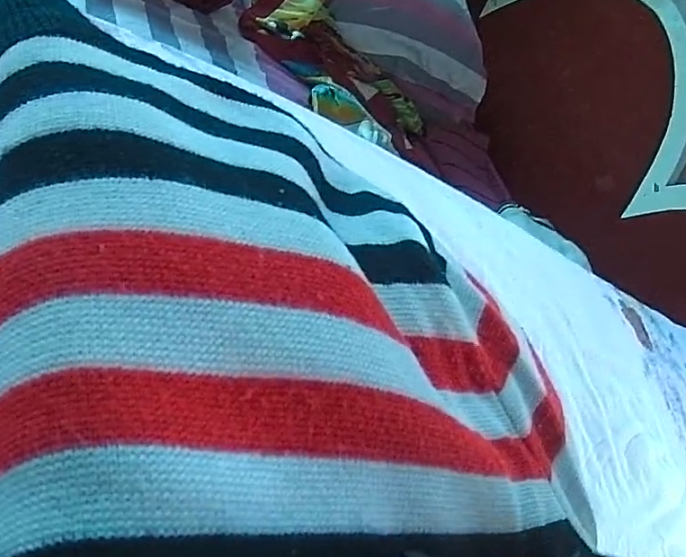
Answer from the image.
Estimate how far from the lens point x=146, y=221 is.
1: 13.7 centimeters
2: 7.1 centimeters
3: 51.6 centimeters
4: 26.6 centimeters
1
Depth-wise, point x=263, y=506 or point x=616, y=59: which comes first?
1: point x=263, y=506
2: point x=616, y=59
1
For this image, determine the depth of point x=165, y=153.
1: 7.4 centimeters
2: 25.3 centimeters
3: 16.8 centimeters
4: 11.2 centimeters
3
Give me the direct distance from point x=616, y=59 to point x=149, y=168.
1: 151.7 centimeters
2: 106.5 centimeters
3: 216.2 centimeters
1
What's the range from the camera to point x=93, y=479?
1: 9.9 centimeters
2: 4.9 centimeters
3: 20.0 centimeters
1
How far from the camera would you say point x=590, y=185 is?
1: 276.2 centimeters
2: 141.5 centimeters
3: 72.5 centimeters
2
For this image, is point x=149, y=168 less than 40 centimeters away from the camera?
1: Yes
2: No
1
If you measured straight from point x=590, y=185 to point x=165, y=153 with a ruler, what would you get?
1: 139.6 centimeters
2: 265.1 centimeters
1
